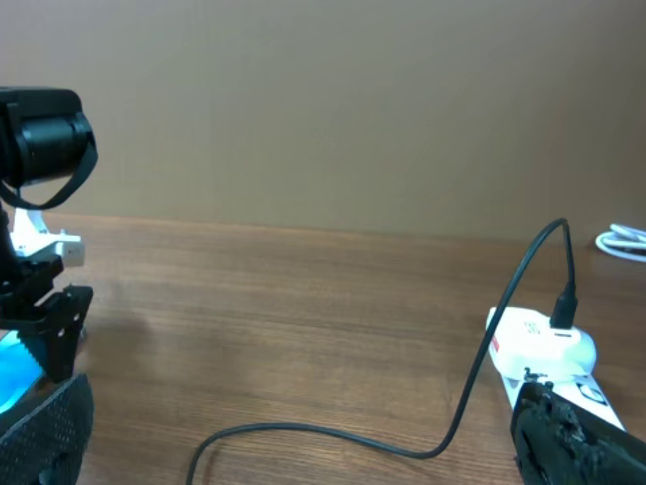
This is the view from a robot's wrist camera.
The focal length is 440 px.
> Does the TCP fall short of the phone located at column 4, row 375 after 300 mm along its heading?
No
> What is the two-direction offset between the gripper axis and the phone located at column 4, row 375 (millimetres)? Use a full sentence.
In the gripper's own frame, pointing the fingers straight at the phone located at column 4, row 375 calls for a shift of 242 mm to the left and 172 mm down.
